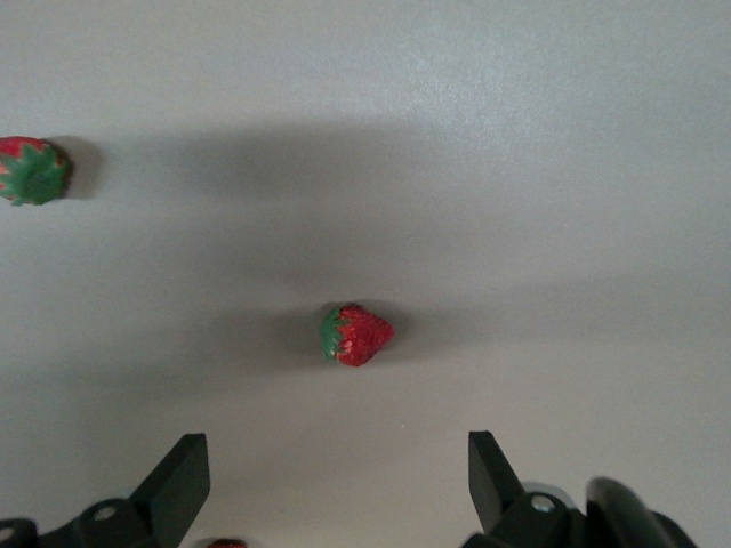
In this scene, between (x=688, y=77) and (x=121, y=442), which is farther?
(x=121, y=442)

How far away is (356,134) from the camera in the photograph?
218mm

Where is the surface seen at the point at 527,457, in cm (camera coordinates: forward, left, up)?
(27.6, -10.0, -11.4)

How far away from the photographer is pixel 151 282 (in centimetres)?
24.0

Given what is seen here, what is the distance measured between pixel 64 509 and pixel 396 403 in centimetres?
23.0

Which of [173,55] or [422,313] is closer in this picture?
[173,55]

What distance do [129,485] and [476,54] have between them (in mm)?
324

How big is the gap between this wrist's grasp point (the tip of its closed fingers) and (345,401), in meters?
0.101

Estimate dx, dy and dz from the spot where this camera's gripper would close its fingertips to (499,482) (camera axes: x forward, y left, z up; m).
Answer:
(-0.048, -0.045, 0.005)

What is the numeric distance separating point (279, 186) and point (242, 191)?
19 millimetres

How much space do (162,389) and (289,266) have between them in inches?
4.32

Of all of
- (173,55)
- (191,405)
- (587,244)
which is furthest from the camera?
(191,405)

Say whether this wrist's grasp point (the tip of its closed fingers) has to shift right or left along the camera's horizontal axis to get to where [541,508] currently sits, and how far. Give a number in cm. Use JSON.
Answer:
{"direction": "right", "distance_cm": 5.1}

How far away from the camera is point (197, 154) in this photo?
0.722 feet

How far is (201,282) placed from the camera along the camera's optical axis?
24.0 cm

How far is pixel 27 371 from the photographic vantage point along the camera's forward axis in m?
0.256

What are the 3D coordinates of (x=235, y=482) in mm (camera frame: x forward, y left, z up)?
(280, 85, -132)

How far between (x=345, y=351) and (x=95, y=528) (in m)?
0.138

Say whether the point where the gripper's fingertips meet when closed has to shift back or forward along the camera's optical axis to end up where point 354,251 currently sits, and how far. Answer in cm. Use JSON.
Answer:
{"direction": "forward", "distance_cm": 7.2}

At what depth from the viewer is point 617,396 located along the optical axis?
0.264 metres

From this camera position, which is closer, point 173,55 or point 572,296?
point 173,55

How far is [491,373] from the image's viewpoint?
0.258 m

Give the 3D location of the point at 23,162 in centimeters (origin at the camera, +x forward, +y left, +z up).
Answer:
(19.8, 15.6, 5.1)

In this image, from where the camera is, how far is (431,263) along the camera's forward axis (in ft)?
0.781

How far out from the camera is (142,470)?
0.278 m

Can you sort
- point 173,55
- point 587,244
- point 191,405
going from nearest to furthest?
1. point 173,55
2. point 587,244
3. point 191,405

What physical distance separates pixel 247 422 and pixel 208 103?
0.181 metres
